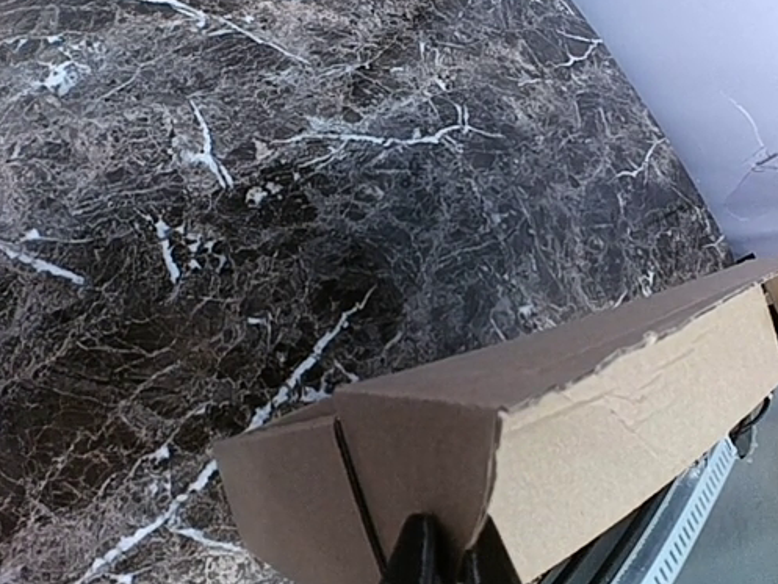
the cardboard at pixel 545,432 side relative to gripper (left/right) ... right
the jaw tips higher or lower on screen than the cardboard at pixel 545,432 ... lower
